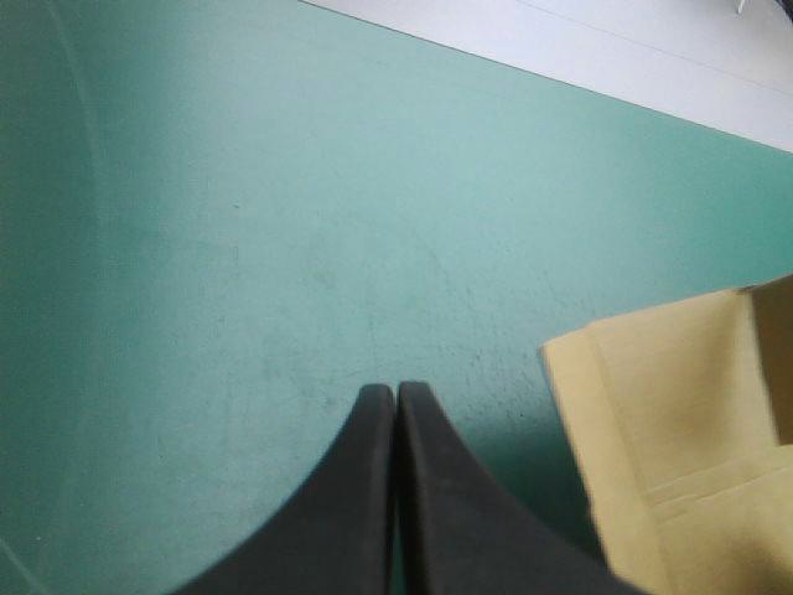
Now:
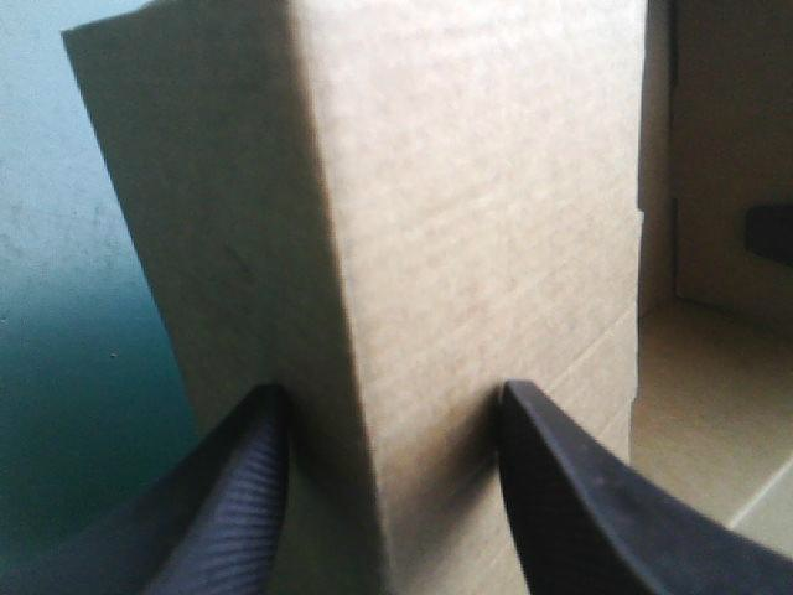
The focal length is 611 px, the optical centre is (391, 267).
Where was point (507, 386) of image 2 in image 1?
on the gripper
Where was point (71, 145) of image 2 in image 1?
[540, 313]
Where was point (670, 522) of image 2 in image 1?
on the gripper
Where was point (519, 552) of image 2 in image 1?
on the gripper
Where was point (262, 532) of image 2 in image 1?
on the gripper
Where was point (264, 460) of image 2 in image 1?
on the gripper
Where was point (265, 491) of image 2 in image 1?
on the gripper
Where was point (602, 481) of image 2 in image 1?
on the gripper
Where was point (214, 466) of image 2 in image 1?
on the gripper
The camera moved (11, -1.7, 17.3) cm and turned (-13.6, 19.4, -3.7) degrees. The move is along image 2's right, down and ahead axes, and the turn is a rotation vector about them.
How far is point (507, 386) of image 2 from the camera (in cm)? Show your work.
Same point in image 1: it moves with the camera, so can't triangulate
Depth ≈ 11.3 cm
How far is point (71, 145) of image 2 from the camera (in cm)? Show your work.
Same point in image 1: (540, 313)
Lens distortion: small
Corrected for the turn = (540, 313) rotated by (13.6, -19.4, 3.7) degrees = (331, 169)
Shift in x = 331 - 71 = 260 px
Pixels from centre = 331 - 391 = -60 px
Depth = (focal length × move right - pixels from centre × move ahead) / shift = (611 × 11 - (-60) × 17.3) / 260 = (6721 - (-1038)) / 260 = 7759 / 260 = 29.8 cm
